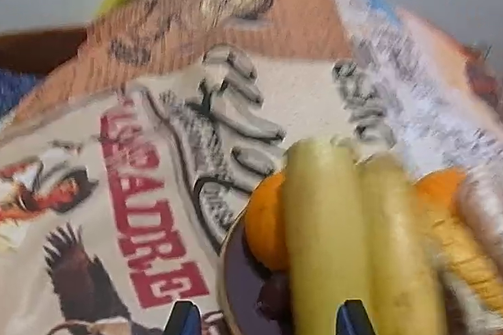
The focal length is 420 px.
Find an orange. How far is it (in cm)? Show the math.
Location: (267, 221)
Opposite edges: (262, 181), (267, 269)
Span in pixels = sqrt((267 - 262)^2 + (269 - 181)^2) = 88 px
True span: about 4.6 cm
Distance = focal length * true span / span in pixels = 420 * 4.6 / 88 = 22.0 cm
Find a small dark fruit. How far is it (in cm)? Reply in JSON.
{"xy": [274, 289], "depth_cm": 20.8}
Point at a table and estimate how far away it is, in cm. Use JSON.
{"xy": [11, 313], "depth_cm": 17.5}
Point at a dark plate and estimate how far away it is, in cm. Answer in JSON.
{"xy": [233, 286], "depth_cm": 20.9}
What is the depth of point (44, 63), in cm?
69.2
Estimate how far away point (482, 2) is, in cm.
141.4
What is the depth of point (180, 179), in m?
0.274
